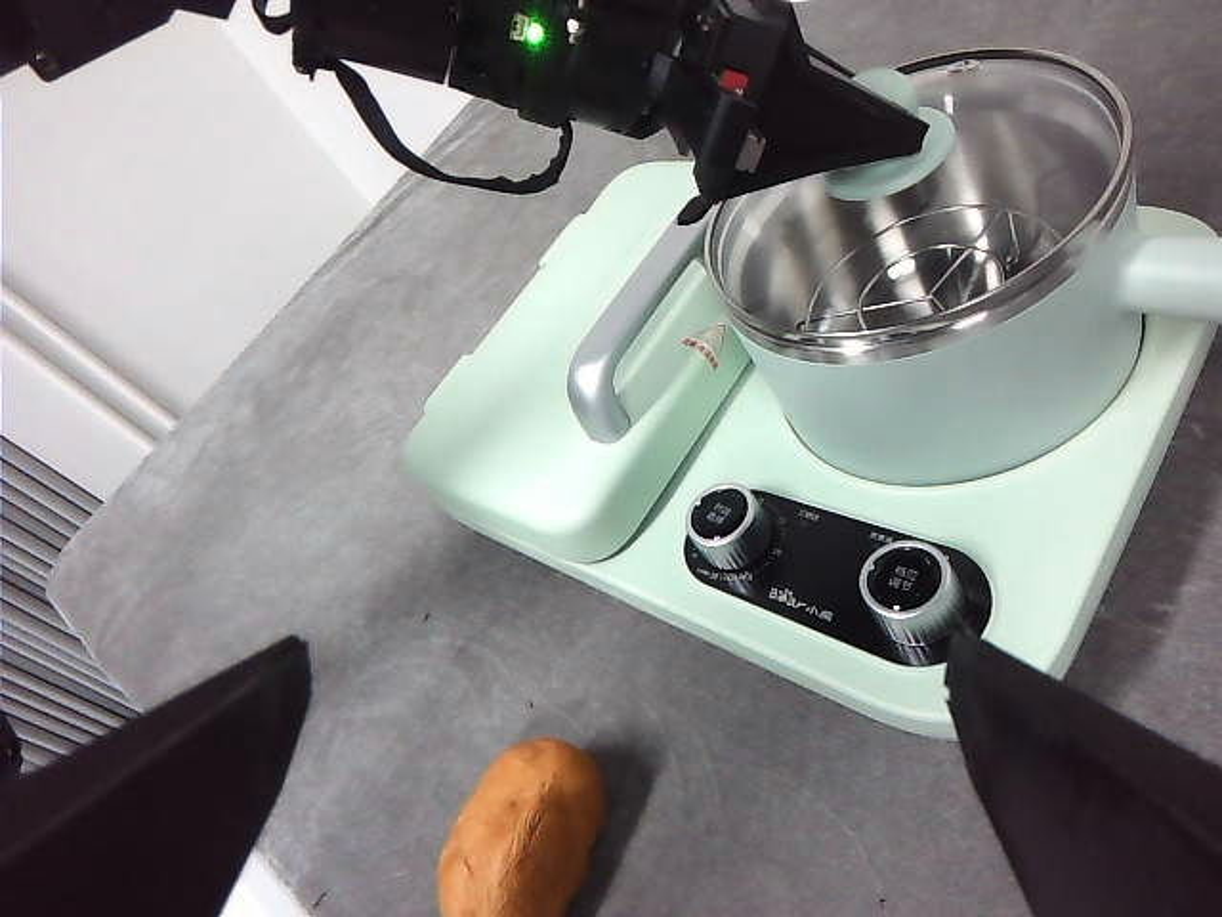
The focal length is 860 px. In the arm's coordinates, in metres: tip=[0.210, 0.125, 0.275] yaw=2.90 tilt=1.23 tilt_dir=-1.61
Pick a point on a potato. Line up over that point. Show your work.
Potato: pixel (526, 828)
Going straight down, the gripper lands: below the image
Error right in the image ≈ -0.156 m
Error up in the image ≈ 0.080 m
Image right, in the arm's axes = (cos(yaw), sin(yaw)) = (cos(2.90), sin(2.90)) = (-0.971, 0.239)
Image up, in the arm's axes = (-sin(yaw), cos(yaw)) = (-0.239, -0.971)
Move = error right * image right + error up * image up = -0.156 * (-0.971, 0.239) + 0.080 * (-0.239, -0.971) = (0.132, -0.115) m
Goal = tip + move = (0.210, 0.125) + (0.132, -0.115) = (0.342, 0.010) m
Length of the move = sqrt(0.132^2 + (-0.115)^2) = 0.175 m
Already lined up (within 0.02 m)? 0.175 >= 0.02, so no
